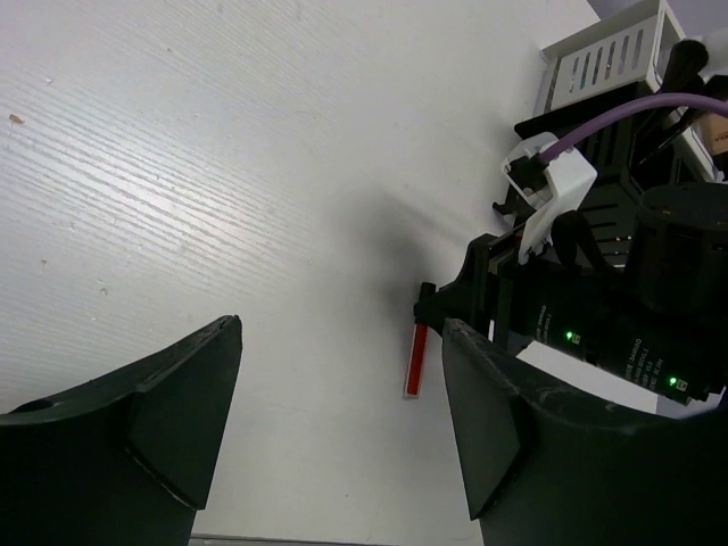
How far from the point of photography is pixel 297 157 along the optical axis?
0.343 m

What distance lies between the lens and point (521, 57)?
0.510 metres

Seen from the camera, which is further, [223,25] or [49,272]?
[223,25]

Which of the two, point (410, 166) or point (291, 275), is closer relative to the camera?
point (291, 275)

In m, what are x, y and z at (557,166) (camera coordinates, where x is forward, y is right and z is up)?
(0.267, 0.122, 0.067)

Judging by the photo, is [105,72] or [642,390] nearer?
[105,72]

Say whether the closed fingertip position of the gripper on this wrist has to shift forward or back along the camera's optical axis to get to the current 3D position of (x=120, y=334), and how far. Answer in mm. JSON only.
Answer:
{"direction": "forward", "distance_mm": 122}

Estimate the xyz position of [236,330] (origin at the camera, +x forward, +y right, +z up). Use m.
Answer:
(0.149, -0.040, -0.018)

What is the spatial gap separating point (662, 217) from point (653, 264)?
0.025m

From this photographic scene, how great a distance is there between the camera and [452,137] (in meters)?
0.441

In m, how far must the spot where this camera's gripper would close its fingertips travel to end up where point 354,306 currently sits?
0.220

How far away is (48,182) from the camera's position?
252mm

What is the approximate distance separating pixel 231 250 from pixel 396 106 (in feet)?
0.669

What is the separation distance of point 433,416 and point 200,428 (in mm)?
336

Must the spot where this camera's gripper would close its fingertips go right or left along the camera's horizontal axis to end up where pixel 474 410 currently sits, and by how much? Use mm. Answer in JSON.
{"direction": "right", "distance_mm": 34}

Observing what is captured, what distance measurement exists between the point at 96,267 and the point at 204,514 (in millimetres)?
176

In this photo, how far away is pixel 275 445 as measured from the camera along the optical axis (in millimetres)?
326

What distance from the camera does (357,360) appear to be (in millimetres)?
369

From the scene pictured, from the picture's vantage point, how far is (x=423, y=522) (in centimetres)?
40.6

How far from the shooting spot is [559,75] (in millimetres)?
503

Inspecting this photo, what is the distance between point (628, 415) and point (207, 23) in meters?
0.341

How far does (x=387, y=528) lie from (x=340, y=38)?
0.417 metres

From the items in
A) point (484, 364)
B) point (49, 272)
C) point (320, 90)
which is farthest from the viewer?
point (320, 90)

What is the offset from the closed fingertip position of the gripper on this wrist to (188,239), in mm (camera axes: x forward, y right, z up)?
(146, -106, 42)

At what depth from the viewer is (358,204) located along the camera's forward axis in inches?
14.76

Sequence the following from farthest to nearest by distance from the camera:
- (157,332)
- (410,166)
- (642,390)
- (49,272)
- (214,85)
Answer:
(642,390), (410,166), (214,85), (157,332), (49,272)

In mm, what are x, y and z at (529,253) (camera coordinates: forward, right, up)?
(290, 113, 16)
